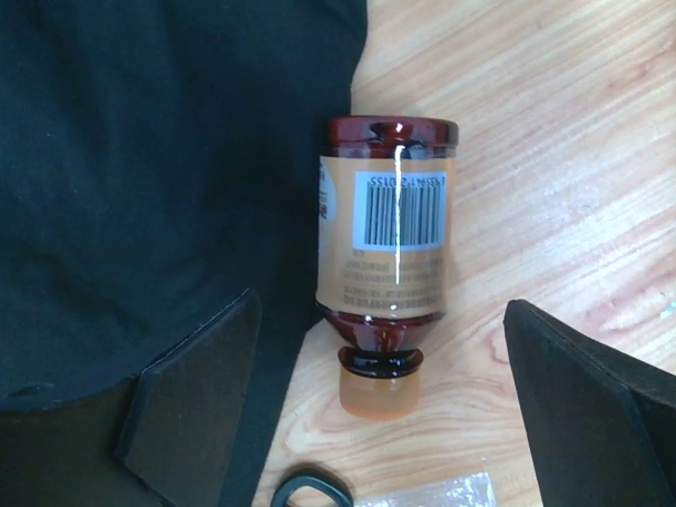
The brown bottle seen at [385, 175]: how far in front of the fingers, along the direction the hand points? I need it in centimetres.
2.3 cm
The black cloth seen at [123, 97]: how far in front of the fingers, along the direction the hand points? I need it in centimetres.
5.1 cm
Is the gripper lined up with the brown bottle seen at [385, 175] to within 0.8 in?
no
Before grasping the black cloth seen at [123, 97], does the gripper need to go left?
yes
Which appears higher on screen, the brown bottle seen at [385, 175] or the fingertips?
the brown bottle seen at [385, 175]
